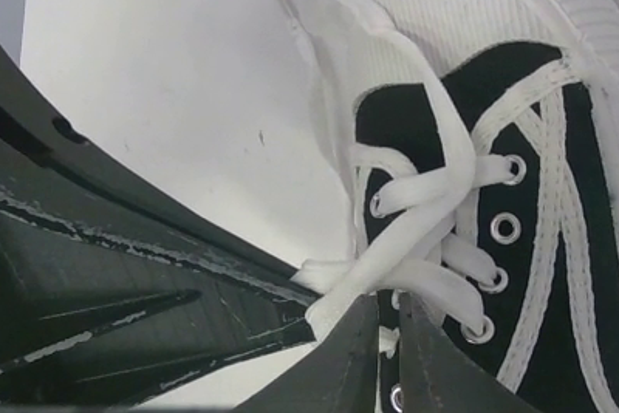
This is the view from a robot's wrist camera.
Which side of the shoe do I nudge, left or right, so it ends up closer to the middle of the image?
right
Is it wrong to say that the shoe sits left of the black tongue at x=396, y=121 from the camera's point of view?
yes
